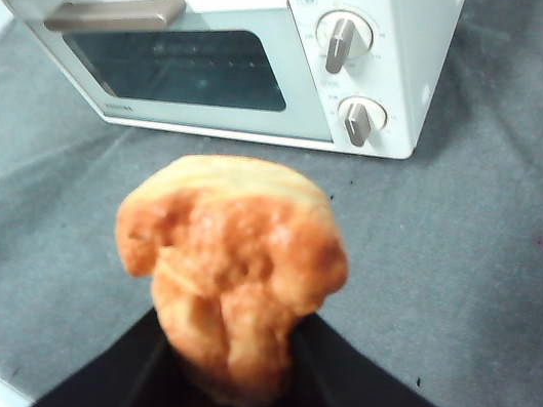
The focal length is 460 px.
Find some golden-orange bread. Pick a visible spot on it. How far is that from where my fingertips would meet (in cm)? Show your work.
Where the fingertips would meet: pixel (231, 296), depth ≈ 12.3 cm
Golden-orange bread: pixel (235, 259), depth ≈ 8.3 cm
Forward = object depth - fingertip depth = 8.3 - 12.3 = -4.0 cm
Right of the fingertips ≈ 0.0 cm
Down from the fingertips ≈ -1.6 cm
Straight-line distance = √(forward² + right² + down²) = √((-4.0)² + 0.0² + (-1.6)²) = 4.3 cm
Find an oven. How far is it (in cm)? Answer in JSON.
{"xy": [302, 54], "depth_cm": 32.9}
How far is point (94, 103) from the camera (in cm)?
55.1
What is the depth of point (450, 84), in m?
0.433
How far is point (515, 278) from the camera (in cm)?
31.9
